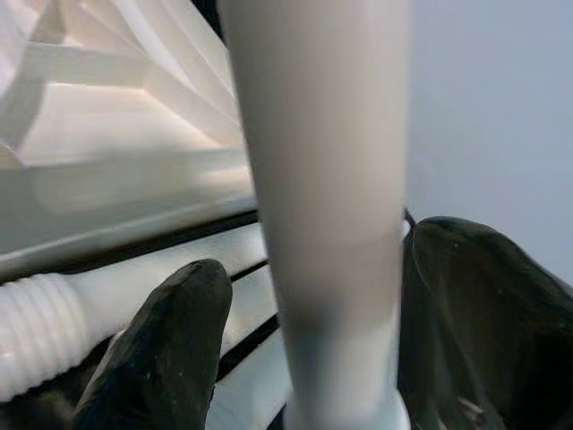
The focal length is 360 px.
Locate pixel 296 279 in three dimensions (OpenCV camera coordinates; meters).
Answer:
(0.002, 0.015, 0.083)

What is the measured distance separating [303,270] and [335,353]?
26 millimetres

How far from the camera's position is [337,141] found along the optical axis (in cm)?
6.7

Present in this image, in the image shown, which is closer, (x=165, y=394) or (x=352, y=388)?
(x=165, y=394)

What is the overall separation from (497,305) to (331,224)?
3.4 cm

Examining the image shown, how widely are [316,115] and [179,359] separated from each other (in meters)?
0.052

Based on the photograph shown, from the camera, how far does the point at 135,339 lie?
64mm

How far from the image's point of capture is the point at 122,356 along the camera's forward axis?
60 millimetres

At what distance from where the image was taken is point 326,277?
0.082 m

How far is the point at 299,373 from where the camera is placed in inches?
3.94

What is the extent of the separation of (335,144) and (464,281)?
0.126ft

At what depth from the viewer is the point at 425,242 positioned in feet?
0.289

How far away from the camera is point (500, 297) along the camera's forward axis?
67 millimetres

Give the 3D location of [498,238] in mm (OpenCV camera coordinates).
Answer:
(46, 6, 79)

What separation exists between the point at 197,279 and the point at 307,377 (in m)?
0.041

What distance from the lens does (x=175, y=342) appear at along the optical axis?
68 mm

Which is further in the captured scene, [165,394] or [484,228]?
[484,228]

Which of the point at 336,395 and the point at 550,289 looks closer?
the point at 550,289

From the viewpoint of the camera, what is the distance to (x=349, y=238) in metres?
0.078

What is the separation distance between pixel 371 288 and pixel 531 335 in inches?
1.27

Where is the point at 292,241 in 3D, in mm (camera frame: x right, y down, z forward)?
(1, 6, 79)
